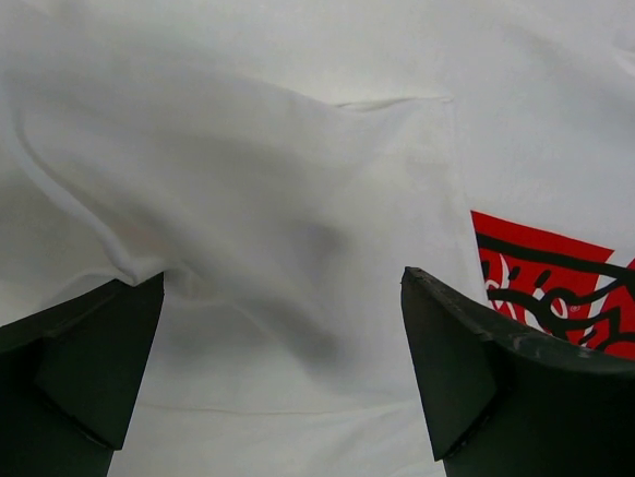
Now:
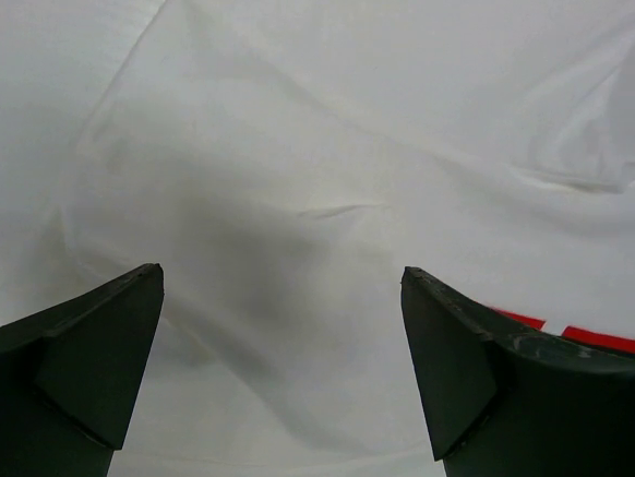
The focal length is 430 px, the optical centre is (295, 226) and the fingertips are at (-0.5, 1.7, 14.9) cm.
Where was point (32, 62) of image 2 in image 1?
out of view
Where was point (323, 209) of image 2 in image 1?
[362, 102]
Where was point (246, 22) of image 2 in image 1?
out of view
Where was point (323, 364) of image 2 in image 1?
[353, 300]
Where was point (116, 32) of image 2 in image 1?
out of view
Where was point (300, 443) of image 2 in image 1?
[322, 389]
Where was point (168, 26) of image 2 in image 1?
out of view
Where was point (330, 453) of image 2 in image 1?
[354, 399]
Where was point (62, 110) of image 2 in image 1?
out of view
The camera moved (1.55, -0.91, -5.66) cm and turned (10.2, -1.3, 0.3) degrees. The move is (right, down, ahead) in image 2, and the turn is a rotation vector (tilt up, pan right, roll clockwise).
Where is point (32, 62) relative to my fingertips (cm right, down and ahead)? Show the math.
Match in image 1: out of view, so can't triangulate
Depth ≈ 18.9 cm
Right of the camera ≈ -11.7 cm
Down from the camera ≈ -7.3 cm
Offset = (right, down, depth) - fingertips = (-11.7, -7.3, 18.9) - (-0.5, 1.7, 14.9) = (-11.2, -9.0, 4.0) cm
Between the fingers? no
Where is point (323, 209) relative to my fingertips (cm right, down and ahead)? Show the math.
Match in image 1: (362, 102)
Lens distortion: small
Corrected for the turn = (362, 102) rotated by (-10.2, 1.3, -0.3) degrees = (369, 181)
Parallax in x = 369 - 323 = 46 px
Pixels from centre = 369 - 295 = 74 px
Depth = (focal length * move right - pixels from centre * move ahead) / parallax = (430 * 1.55 - 74 * (-5.66)) / 46 = (666.5 - (-418.84)) / 46 = 1085.34 / 46 = 23.6 cm
Right of the camera = (x - centre x) * depth / focal length = (323 - 295) * 23.6 / 430 = 1.5 cm
Down from the camera = (y - centre y) * depth / focal length = (209 - 226) * 23.6 / 430 = -0.9 cm
Offset = (right, down, depth) - fingertips = (1.5, -0.9, 23.6) - (-0.5, 1.7, 14.9) = (2.0, -2.6, 8.7) cm
Between the fingers? no
